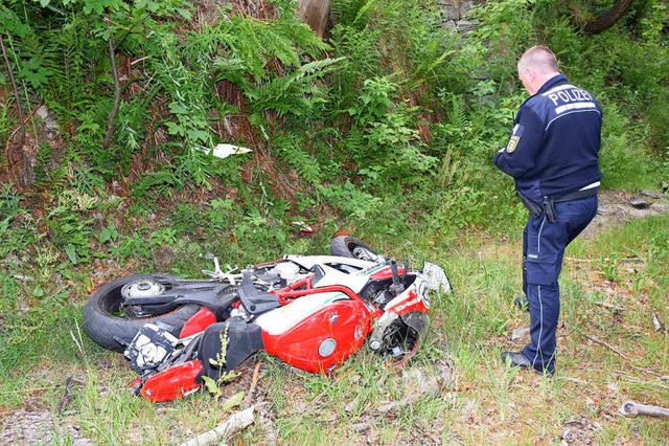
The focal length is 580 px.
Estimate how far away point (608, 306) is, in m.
5.46
